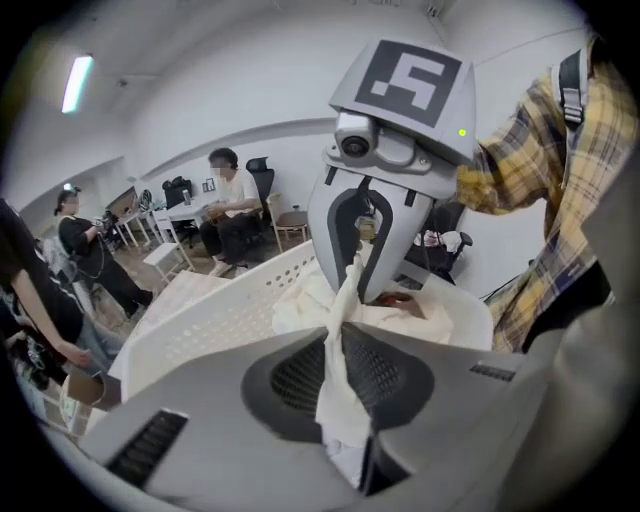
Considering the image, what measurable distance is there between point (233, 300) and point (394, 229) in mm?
198

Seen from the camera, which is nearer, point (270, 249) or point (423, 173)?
point (423, 173)

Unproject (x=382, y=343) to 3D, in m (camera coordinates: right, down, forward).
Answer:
(0.028, 0.051, 0.072)

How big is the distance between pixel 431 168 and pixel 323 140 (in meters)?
1.82

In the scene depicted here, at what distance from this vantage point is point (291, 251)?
0.21 m

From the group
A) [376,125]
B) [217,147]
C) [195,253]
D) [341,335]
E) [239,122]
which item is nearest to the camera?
[376,125]

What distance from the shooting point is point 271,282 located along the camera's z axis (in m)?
0.20

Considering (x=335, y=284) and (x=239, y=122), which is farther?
(x=239, y=122)

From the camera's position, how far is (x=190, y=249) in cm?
189.0

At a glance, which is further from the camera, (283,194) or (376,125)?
(283,194)

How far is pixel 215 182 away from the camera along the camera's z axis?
71.49 inches

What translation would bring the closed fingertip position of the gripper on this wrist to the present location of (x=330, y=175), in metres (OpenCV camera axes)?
(-0.008, -0.114, 0.003)

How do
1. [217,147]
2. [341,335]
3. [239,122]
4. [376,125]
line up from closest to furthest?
1. [376,125]
2. [341,335]
3. [239,122]
4. [217,147]

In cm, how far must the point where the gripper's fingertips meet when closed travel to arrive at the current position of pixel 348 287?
2.6

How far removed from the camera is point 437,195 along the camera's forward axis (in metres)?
0.08

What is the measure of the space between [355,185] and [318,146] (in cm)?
180.7

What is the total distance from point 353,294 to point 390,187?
0.275 feet

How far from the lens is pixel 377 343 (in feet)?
0.24

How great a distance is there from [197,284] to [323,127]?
179.4 cm

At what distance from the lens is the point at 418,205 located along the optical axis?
0.09 m

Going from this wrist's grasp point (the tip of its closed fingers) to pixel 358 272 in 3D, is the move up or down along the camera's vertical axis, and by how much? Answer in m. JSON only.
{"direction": "up", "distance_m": 0.036}

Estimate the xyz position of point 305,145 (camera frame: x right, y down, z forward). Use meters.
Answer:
(-0.284, -1.204, 1.502)

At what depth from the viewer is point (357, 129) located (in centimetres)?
7.0

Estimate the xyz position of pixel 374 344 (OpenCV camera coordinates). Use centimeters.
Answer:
(2.5, 5.3, 7.5)

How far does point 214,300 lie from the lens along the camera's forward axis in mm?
149

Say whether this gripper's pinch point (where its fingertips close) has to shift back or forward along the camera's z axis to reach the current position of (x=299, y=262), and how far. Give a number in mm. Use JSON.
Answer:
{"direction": "forward", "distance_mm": 117}

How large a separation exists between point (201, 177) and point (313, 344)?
2845 millimetres
